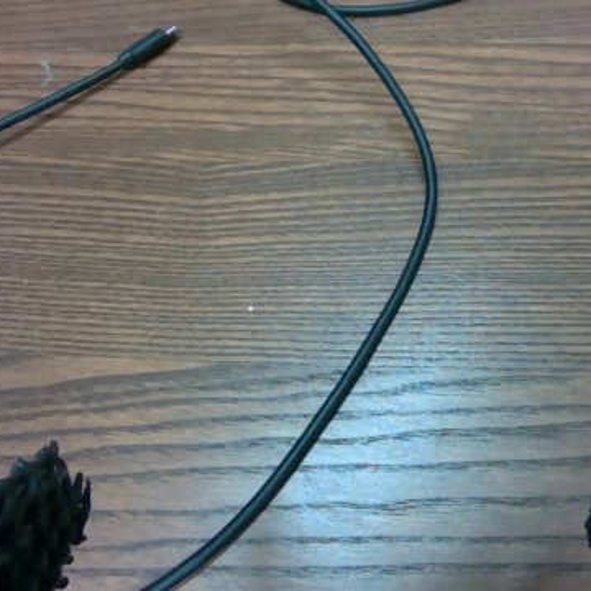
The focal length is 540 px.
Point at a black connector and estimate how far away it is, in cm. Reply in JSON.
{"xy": [143, 51], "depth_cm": 26.0}
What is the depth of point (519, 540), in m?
0.162
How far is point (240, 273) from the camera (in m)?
0.209
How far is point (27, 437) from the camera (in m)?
0.187
